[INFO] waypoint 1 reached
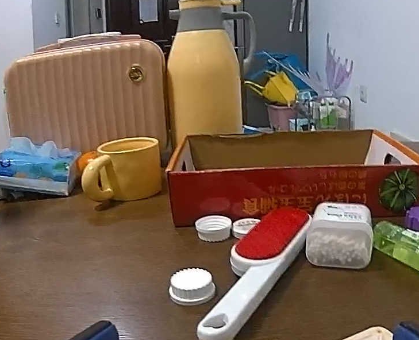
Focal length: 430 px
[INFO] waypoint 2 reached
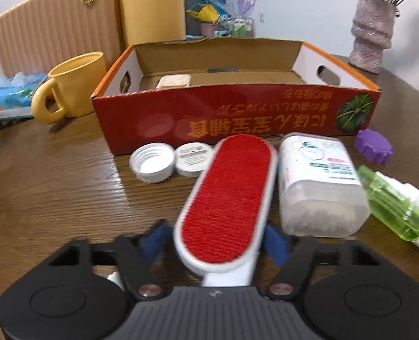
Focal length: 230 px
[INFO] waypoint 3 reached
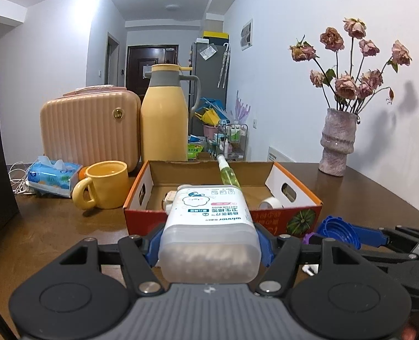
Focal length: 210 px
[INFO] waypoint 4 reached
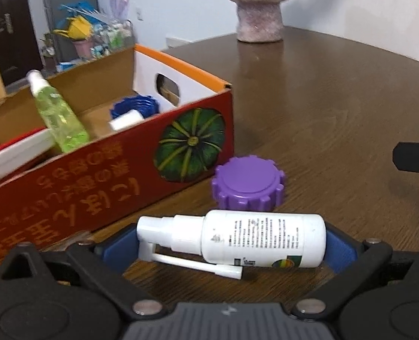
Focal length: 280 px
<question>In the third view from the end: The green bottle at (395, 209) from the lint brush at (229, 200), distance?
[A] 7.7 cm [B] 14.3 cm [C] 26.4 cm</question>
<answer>[B] 14.3 cm</answer>
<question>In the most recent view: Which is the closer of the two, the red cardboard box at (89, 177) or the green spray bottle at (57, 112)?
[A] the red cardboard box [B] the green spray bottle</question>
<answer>[A] the red cardboard box</answer>
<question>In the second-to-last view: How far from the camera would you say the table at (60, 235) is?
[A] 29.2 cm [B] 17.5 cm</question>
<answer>[A] 29.2 cm</answer>
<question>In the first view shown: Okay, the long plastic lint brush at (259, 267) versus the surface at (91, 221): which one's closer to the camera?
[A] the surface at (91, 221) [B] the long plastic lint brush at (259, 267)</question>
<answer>[B] the long plastic lint brush at (259, 267)</answer>
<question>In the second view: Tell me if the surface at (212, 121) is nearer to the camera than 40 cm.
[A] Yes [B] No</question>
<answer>[A] Yes</answer>
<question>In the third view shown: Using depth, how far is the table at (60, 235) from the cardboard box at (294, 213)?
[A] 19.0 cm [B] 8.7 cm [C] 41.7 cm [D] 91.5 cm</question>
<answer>[C] 41.7 cm</answer>
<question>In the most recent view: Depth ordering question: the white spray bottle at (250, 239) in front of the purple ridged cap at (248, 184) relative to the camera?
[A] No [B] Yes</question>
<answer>[B] Yes</answer>
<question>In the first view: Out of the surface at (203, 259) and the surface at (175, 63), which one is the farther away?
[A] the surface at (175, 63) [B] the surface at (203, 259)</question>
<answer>[A] the surface at (175, 63)</answer>
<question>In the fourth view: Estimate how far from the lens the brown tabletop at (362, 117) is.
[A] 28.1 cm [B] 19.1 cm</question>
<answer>[A] 28.1 cm</answer>
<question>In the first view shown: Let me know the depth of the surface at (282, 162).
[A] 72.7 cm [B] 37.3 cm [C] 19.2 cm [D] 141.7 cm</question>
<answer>[A] 72.7 cm</answer>
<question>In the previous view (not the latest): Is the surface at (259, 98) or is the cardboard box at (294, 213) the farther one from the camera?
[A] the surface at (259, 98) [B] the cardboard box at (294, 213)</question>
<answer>[A] the surface at (259, 98)</answer>
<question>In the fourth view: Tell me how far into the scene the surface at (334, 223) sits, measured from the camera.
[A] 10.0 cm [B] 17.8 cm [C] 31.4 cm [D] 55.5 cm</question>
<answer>[B] 17.8 cm</answer>
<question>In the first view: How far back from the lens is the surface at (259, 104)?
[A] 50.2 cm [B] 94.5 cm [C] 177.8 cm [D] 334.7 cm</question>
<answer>[D] 334.7 cm</answer>
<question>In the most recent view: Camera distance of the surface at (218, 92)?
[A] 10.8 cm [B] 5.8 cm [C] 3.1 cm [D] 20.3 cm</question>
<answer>[D] 20.3 cm</answer>
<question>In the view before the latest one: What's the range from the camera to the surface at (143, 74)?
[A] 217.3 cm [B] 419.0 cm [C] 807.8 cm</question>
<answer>[B] 419.0 cm</answer>
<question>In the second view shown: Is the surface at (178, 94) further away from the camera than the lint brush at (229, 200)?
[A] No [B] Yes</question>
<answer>[B] Yes</answer>
